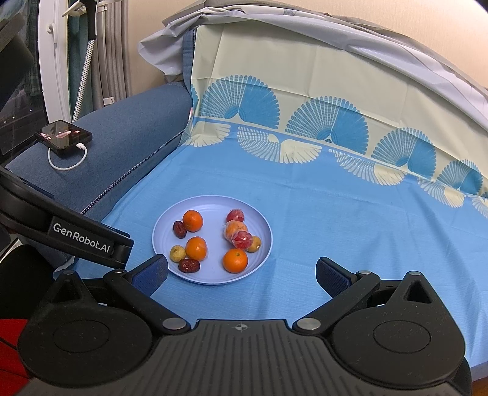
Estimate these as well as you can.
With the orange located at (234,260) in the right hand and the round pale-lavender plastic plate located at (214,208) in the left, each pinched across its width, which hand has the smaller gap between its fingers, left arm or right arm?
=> right arm
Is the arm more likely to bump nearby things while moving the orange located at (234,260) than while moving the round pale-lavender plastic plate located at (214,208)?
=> no
